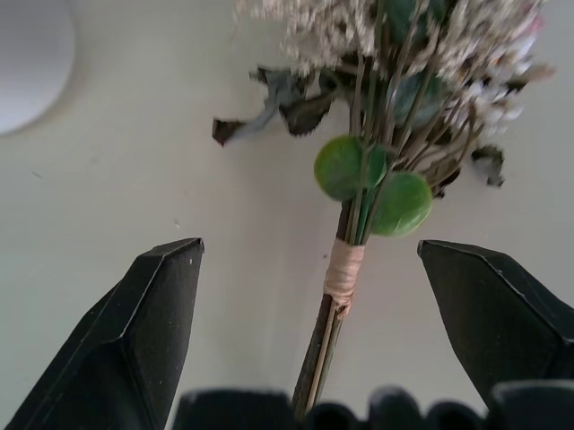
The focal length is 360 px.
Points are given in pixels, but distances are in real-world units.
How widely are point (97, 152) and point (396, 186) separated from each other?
13.7 centimetres

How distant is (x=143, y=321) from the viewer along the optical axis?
64 millimetres

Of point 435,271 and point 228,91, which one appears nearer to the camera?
point 435,271

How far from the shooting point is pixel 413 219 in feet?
0.404

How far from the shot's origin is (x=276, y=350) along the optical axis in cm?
15.9

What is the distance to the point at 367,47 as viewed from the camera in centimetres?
12.5

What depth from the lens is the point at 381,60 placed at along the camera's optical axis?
125 mm

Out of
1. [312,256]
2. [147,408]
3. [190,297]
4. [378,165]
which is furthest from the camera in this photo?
[312,256]

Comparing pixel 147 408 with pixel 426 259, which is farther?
pixel 426 259

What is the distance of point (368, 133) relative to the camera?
0.417 ft

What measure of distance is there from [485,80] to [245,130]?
10.0 centimetres

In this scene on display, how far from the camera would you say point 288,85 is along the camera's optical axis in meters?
0.142

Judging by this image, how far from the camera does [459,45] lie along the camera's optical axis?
0.123 m

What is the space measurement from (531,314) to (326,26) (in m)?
0.111

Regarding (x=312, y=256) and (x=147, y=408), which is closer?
(x=147, y=408)

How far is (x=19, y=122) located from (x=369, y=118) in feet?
0.529

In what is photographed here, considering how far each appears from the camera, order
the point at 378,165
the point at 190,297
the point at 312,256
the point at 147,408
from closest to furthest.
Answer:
the point at 147,408, the point at 190,297, the point at 378,165, the point at 312,256

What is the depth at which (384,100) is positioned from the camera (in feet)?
0.418

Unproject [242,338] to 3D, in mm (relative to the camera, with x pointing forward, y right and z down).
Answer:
(159, -18, 56)

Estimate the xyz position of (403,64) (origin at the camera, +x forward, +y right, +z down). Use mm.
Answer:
(122, 42, -52)

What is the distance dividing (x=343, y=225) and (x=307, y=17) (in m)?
0.077

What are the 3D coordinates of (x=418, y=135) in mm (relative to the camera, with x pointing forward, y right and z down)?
(136, 52, -30)

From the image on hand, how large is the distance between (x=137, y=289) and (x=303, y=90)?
105 millimetres
